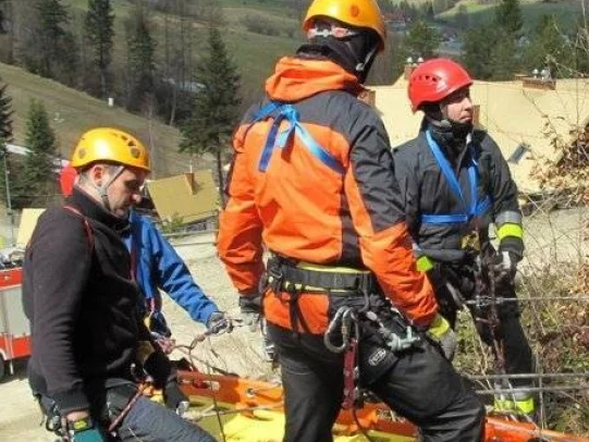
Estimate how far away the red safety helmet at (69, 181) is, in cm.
460.2
